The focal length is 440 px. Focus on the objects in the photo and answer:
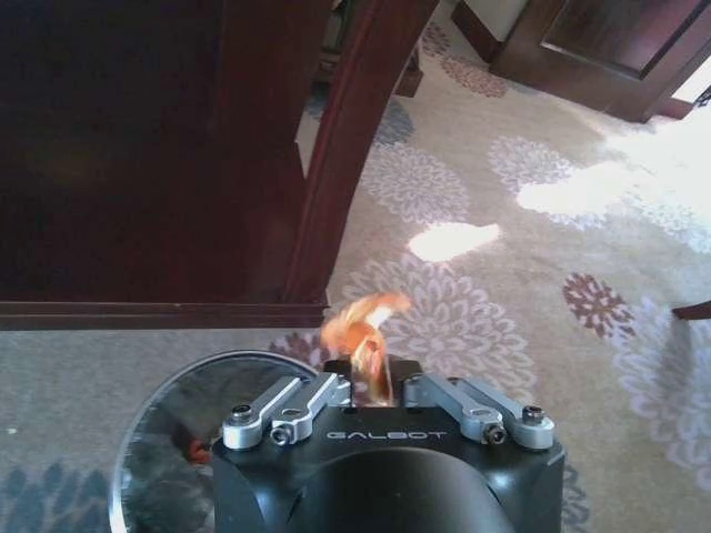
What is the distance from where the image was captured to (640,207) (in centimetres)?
151.6

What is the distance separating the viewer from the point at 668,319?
1.163m

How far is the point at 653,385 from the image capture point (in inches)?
38.95

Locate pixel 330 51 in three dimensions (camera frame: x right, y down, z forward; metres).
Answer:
(-0.053, -0.581, 1.150)

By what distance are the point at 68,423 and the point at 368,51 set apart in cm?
59.7

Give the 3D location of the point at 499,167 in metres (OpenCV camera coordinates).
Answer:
(0.465, -0.323, 1.359)

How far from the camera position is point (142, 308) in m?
0.665

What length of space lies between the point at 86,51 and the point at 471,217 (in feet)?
2.935

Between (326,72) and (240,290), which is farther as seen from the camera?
(326,72)

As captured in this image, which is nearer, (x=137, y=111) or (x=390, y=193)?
(x=137, y=111)

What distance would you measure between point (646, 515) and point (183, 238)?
956 mm

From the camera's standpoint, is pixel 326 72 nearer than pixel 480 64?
Yes

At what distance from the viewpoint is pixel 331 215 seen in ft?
2.051

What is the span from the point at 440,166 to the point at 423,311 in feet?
1.751

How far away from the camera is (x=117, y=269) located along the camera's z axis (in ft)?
2.211

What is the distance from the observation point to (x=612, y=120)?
6.458 ft

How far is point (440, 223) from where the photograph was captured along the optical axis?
1.086 m

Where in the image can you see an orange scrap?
(361, 324)
